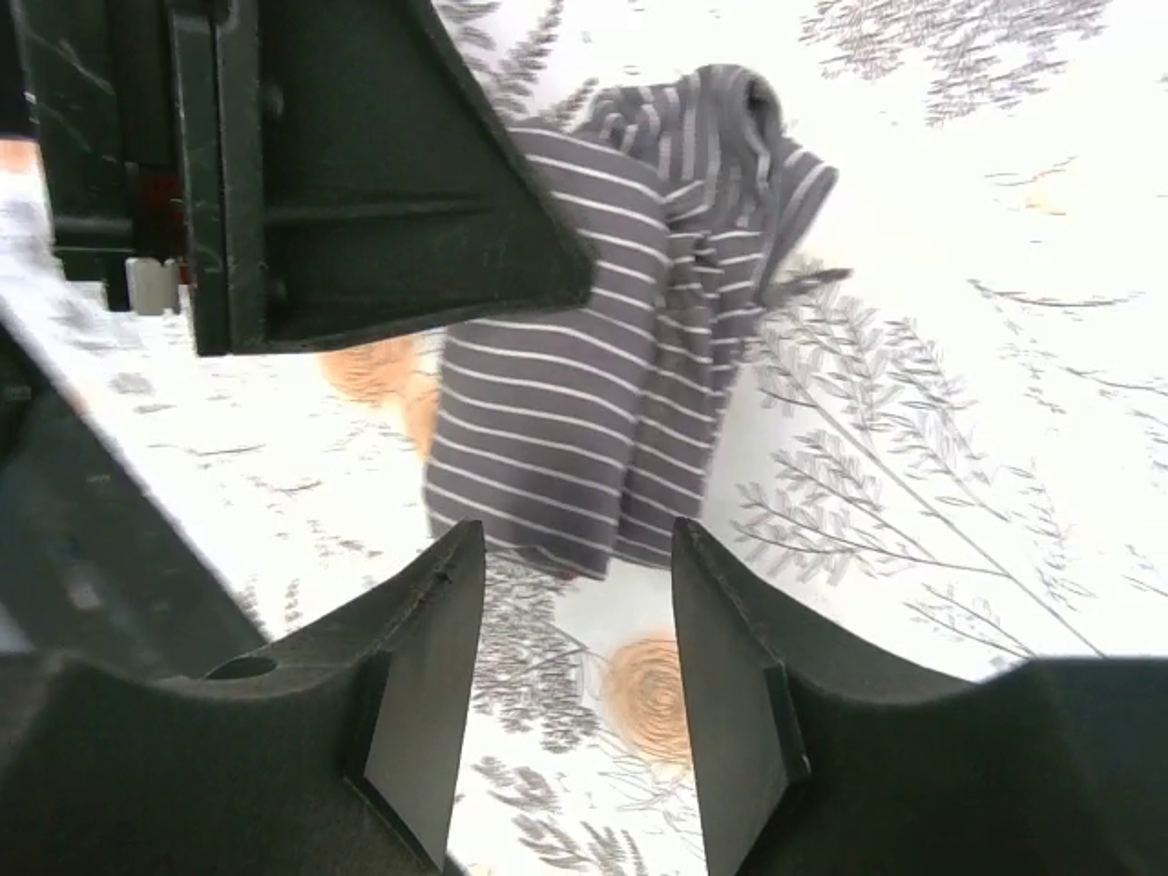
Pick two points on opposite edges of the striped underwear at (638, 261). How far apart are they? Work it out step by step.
Physical size: about 12.5 cm
Edge pixels: (540, 565), (701, 69)
Size in the image = sqrt((701 - 540)^2 + (565 - 69)^2) = 521 px
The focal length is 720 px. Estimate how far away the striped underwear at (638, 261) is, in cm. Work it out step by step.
Distance from the camera = focal length * physical size / size in the image = 720 * 12.5 / 521 = 17.3 cm
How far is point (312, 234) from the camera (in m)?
0.125
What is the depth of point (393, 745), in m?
0.079
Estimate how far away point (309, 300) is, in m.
0.128
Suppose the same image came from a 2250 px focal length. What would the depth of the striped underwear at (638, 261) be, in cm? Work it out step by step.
Distance from the camera = focal length * physical size / size in the image = 2250 * 12.5 / 521 = 54.0 cm
